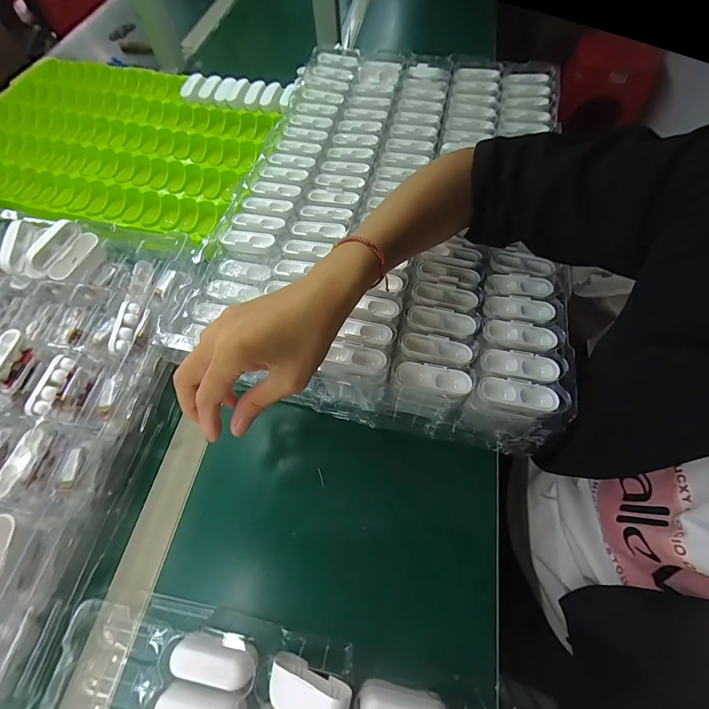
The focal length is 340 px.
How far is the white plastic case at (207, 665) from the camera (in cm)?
27.0
